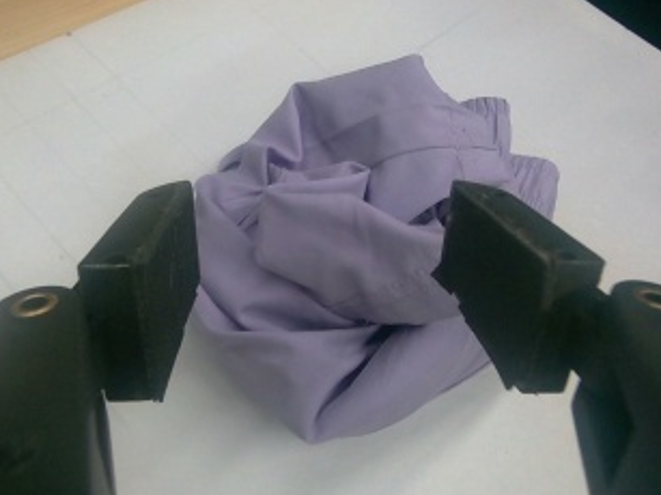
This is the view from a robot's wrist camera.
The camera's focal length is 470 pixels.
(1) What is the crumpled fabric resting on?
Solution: A white surface
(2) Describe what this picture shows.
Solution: A crumpled light purple piece of fabric lies on a white surface between the two black fingers of a gripper.
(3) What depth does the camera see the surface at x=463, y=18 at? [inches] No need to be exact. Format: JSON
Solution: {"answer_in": 16}
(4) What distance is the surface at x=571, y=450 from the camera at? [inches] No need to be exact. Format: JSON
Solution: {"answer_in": 10}
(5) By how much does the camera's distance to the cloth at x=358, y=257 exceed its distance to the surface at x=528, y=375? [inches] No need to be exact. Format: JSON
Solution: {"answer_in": 3}
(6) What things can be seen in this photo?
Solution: A crumpled purple cloth, a white surface and two black gripper fingers are in view.
